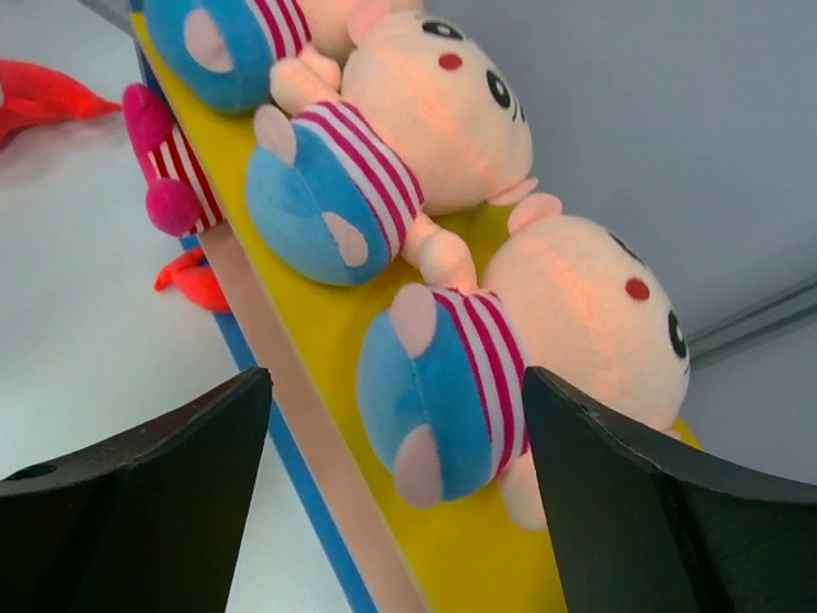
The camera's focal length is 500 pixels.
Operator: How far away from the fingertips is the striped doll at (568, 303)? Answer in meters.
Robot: About 0.093 m straight-line.
